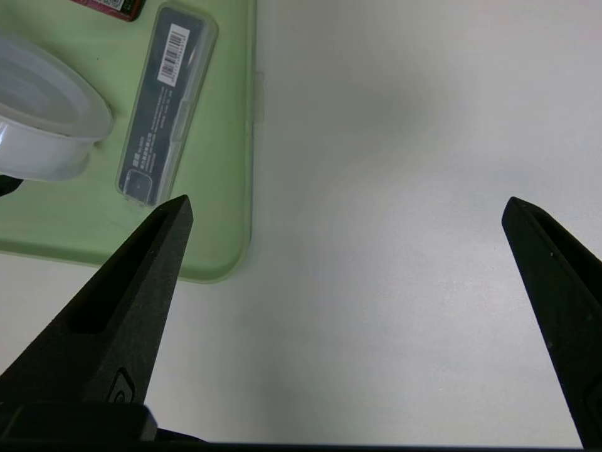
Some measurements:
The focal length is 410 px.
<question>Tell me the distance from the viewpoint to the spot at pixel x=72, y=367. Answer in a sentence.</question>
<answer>It's about 64 mm away.</answer>
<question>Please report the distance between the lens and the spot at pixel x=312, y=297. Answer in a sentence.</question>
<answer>It's roughly 280 mm from the lens.</answer>
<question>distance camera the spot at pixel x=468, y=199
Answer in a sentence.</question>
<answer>I'd estimate 242 mm.</answer>
